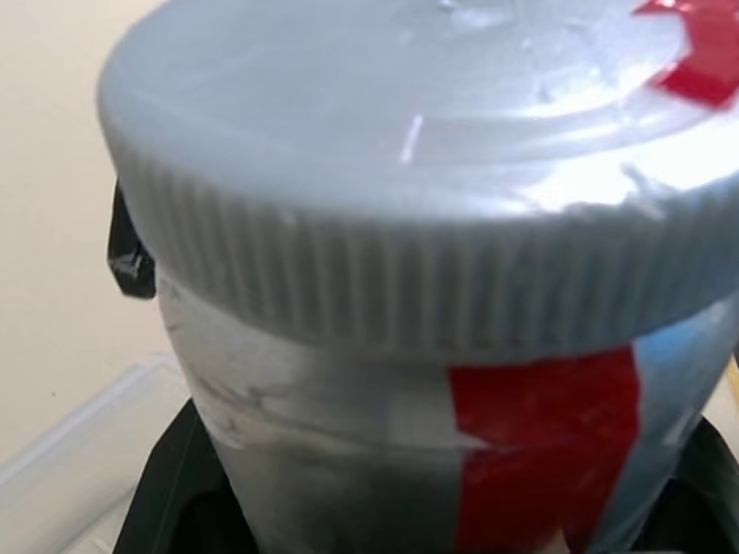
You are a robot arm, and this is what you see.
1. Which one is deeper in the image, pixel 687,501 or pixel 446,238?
Pixel 687,501 is the farther one.
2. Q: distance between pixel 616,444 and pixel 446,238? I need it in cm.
Around 3.1 cm, point to point.
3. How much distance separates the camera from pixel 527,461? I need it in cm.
Close to 6.0 cm.
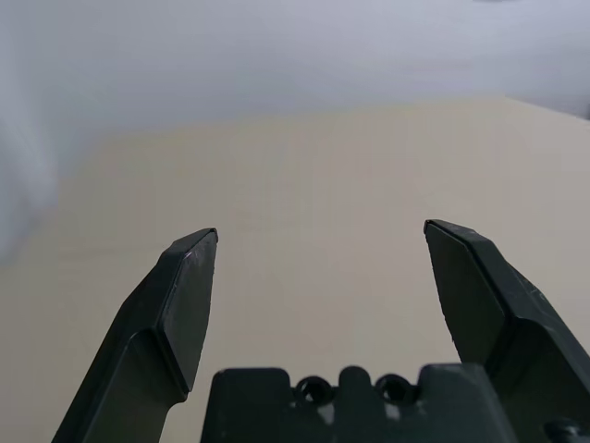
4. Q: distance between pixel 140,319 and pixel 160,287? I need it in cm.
Around 1.0 cm, point to point.
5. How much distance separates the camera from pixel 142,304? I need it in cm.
Close to 8.2 cm.
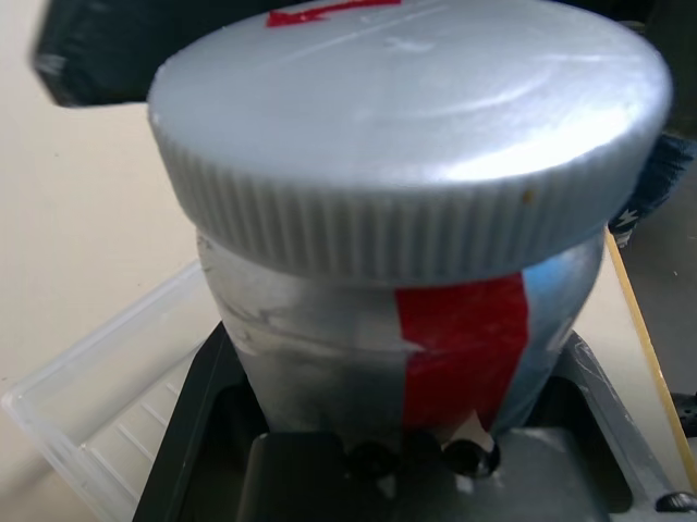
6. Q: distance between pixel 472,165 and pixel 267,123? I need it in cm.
Around 2.3 cm, point to point.
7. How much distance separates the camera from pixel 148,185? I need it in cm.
Close to 32.1 cm.
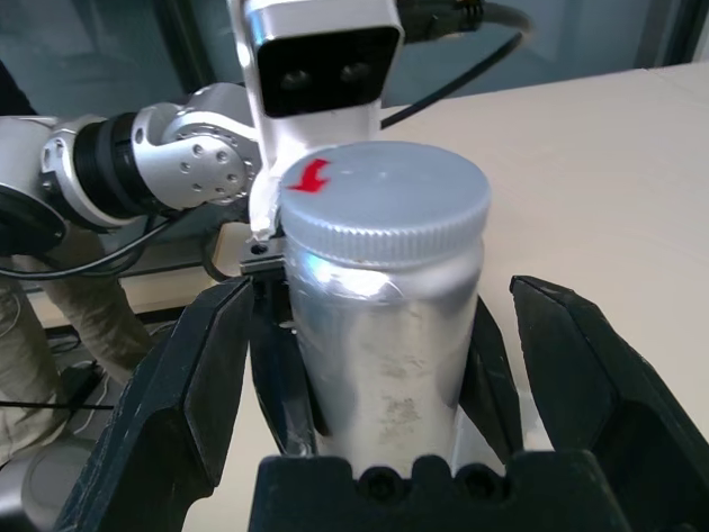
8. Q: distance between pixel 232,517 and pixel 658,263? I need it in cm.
Around 35.1 cm, point to point.
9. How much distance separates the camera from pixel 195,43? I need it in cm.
Close to 91.4 cm.
